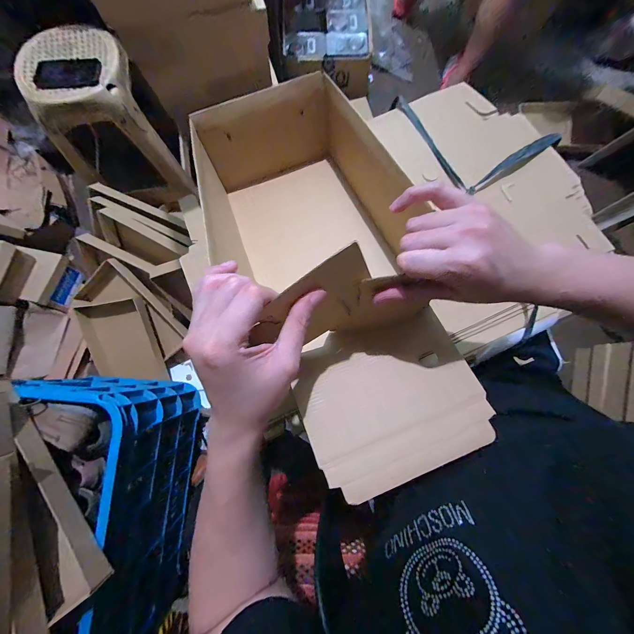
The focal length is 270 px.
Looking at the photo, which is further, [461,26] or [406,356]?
[461,26]

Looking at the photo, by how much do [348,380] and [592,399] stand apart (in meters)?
0.40

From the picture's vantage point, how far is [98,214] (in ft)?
2.72

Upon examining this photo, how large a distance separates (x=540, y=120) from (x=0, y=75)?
2064mm

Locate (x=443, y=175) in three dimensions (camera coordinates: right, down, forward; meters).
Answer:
(0.214, -0.238, 0.456)

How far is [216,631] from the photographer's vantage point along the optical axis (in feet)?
0.84

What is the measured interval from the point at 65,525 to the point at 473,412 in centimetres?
56.8

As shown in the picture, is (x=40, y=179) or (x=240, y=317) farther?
(x=40, y=179)

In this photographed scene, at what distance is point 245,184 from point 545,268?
43.2 cm

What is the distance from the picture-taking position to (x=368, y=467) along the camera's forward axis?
0.28m

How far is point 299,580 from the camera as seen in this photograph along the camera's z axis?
0.919ft

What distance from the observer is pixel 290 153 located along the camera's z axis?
1.448ft

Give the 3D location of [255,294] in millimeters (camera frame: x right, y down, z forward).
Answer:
(-44, -16, 195)

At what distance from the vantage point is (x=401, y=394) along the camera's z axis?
1.038ft

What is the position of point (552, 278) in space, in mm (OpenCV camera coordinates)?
(201, -33, 230)

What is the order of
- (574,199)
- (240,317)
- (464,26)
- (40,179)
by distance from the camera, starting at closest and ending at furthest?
1. (240,317)
2. (574,199)
3. (40,179)
4. (464,26)

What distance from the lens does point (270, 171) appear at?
0.45 m

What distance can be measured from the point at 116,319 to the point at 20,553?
776mm

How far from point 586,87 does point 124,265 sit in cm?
214.5

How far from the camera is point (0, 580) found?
0.31 metres

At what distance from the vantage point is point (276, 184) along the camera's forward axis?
0.47 m

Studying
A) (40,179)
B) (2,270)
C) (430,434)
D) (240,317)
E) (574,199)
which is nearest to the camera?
(240,317)

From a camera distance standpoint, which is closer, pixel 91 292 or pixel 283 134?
pixel 283 134
